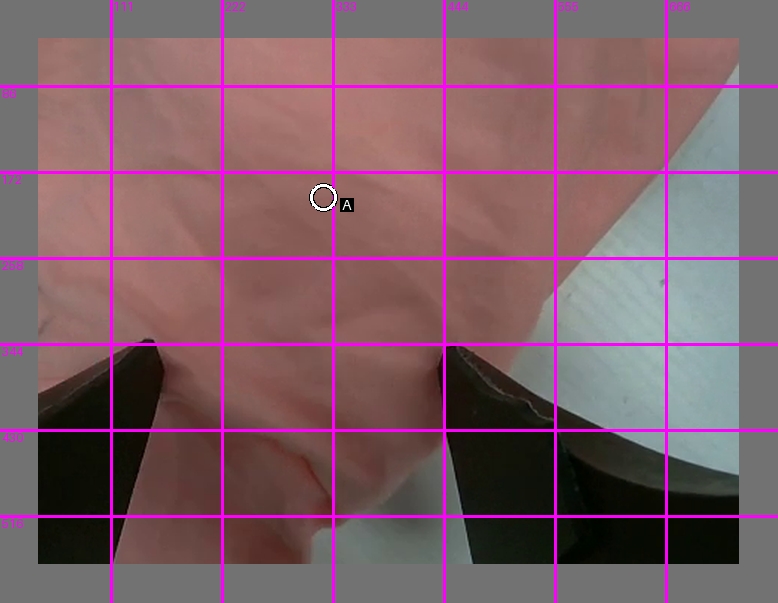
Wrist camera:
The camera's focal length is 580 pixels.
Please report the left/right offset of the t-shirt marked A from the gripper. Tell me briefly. Just about 0.6 centimeters to the right.
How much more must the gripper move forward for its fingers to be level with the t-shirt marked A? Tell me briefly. 3.5 centimeters in the pointing direction.
